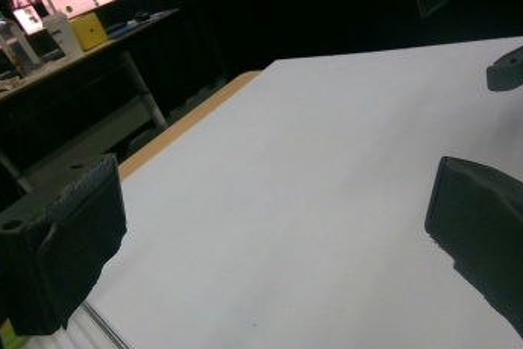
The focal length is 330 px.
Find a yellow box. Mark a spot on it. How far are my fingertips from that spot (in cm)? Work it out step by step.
Where the fingertips would meet: pixel (280, 188), depth ≈ 11.2 cm
Yellow box: pixel (87, 26), depth ≈ 121.7 cm
Forward = object depth - fingertip depth = 121.7 - 11.2 = 110.5 cm
Right of the fingertips ≈ -62.3 cm
Down from the fingertips ≈ -58.3 cm
Distance = sqrt(forward^2 + right^2 + down^2) = sqrt(110.5^2 + (-62.3)^2 + (-58.3)^2) = 139.6 cm
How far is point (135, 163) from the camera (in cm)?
54.0
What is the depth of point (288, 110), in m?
0.475
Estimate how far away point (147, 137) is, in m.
2.235
